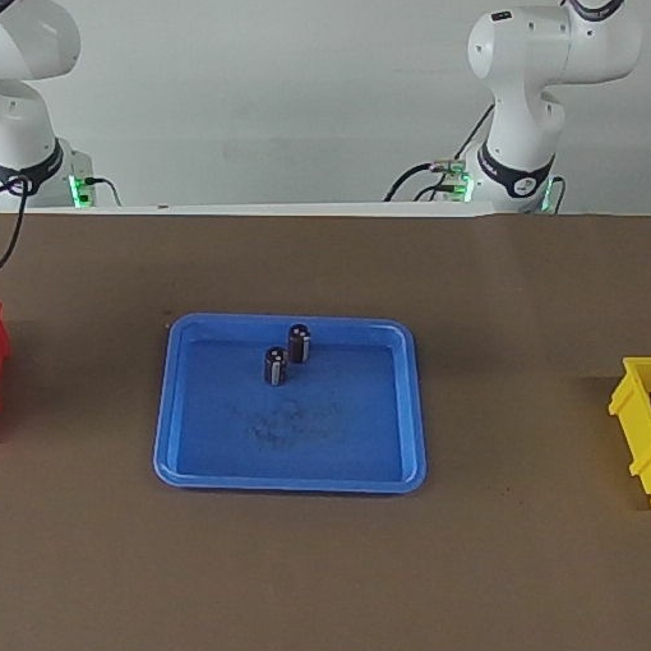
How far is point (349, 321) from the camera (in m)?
1.091
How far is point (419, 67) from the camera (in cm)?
175.7
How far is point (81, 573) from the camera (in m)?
0.898
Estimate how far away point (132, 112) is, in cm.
182.3
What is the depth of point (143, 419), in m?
1.018
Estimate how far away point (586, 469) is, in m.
0.985
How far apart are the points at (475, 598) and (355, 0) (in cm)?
125.3
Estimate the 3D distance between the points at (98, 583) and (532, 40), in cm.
93.3
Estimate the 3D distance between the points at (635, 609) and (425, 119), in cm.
130.8
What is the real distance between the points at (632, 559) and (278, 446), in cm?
43.9
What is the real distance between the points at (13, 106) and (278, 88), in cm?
75.4
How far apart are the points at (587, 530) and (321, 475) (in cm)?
32.5
